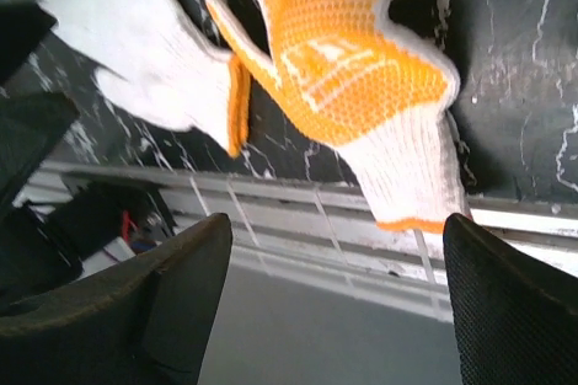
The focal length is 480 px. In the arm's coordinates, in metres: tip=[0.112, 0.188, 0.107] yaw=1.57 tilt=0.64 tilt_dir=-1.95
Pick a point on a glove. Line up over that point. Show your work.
Glove: pixel (162, 71)
Where the gripper would land: (467, 97)
Error right in the picture: about -0.209 m
Error up in the picture: about -0.043 m (measured parallel to the ground, though from here the point appears above the landing spot)
Picture right, in the arm's axes = (cos(yaw), sin(yaw)) = (cos(1.57), sin(1.57)) = (0.001, 1.000)
Picture up, in the arm's axes = (-sin(yaw), cos(yaw)) = (-1.000, 0.001)
Move = error right * picture right + error up * picture up = -0.209 * (0.001, 1.000) + (-0.043) * (-1.000, 0.001) = (0.043, -0.209) m
New position = tip + move = (0.112, 0.188) + (0.043, -0.209) = (0.155, -0.021) m
Distance to move = sqrt(0.043^2 + (-0.209)^2) = 0.213 m
Lined up already (within 0.02 m)? 0.213 >= 0.02, so no
